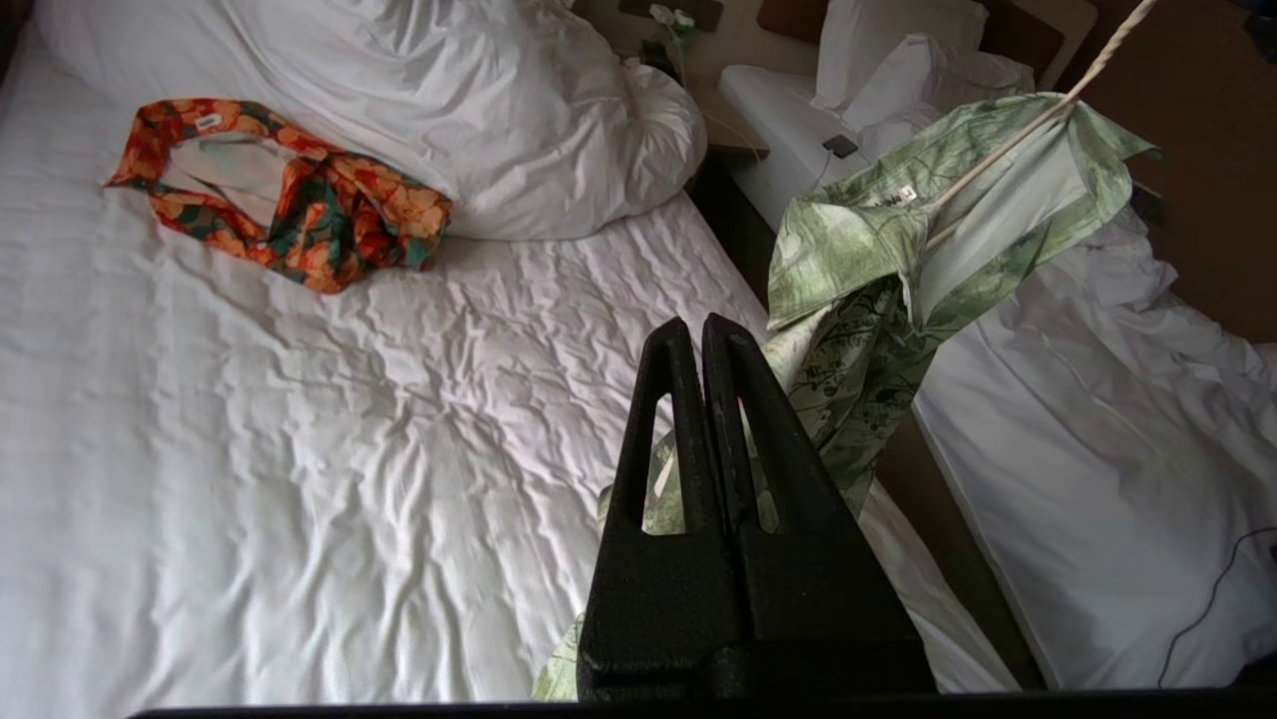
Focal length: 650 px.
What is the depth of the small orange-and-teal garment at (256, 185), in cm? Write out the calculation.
Physical size: about 45.1 cm
Endpoints: (133, 128), (429, 265)
Apparent size = sqrt((429 - 133)^2 + (265 - 128)^2) = 326 px
Distance = focal length * physical size / apparent size = 650 * 45.1 / 326 = 89.9 cm
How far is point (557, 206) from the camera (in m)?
1.11
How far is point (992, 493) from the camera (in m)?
1.36
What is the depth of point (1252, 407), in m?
1.46
